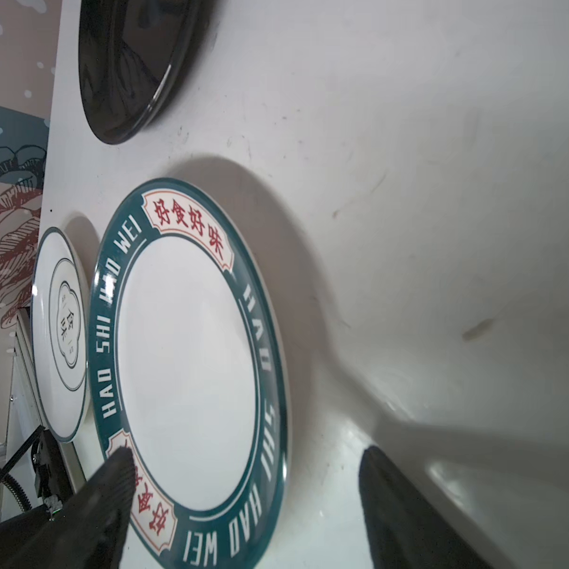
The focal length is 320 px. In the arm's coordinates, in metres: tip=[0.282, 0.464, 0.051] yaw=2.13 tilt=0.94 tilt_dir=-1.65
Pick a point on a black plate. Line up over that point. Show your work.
Black plate: at (133, 34)
Spot straight below the gripper: (277, 445)
Offset right in the image ~ -0.101 m
Offset up in the image ~ 0.184 m
Image right, in the arm's axes = (cos(yaw), sin(yaw)) = (cos(2.13), sin(2.13)) = (-0.531, 0.848)
Image up, in the arm's axes = (-sin(yaw), cos(yaw)) = (-0.848, -0.531)
Move = offset right * image right + offset up * image up = -0.101 * (-0.531, 0.848) + 0.184 * (-0.848, -0.531) = (-0.102, -0.183) m
New position = tip + move = (0.282, 0.464) + (-0.102, -0.183) = (0.180, 0.281) m
Length of the move = sqrt((-0.102)**2 + (-0.183)**2) = 0.210 m
Lined up before moving (within 0.02 m)? 0.210 >= 0.02, so no
